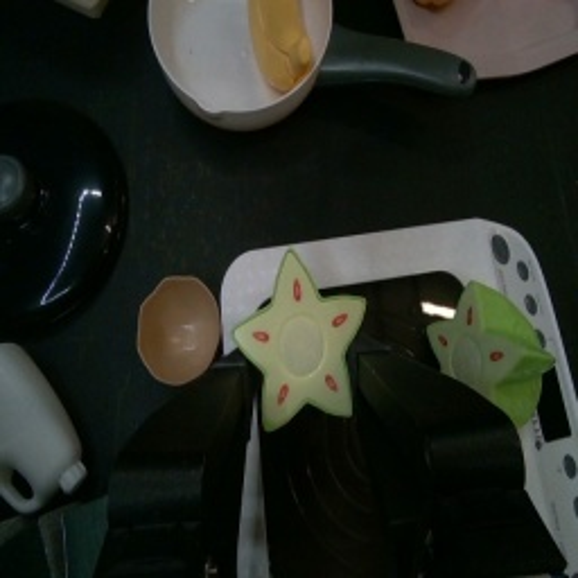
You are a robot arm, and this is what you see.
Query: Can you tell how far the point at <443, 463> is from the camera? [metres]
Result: Roughly 0.071 metres from the viewpoint.
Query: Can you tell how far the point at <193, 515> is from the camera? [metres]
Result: Roughly 0.069 metres from the viewpoint.
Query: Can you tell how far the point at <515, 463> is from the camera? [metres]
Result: Roughly 0.072 metres from the viewpoint.
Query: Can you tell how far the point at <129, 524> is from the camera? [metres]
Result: Roughly 0.069 metres from the viewpoint.
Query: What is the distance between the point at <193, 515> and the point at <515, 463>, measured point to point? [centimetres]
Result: It comes to 6.6 centimetres.
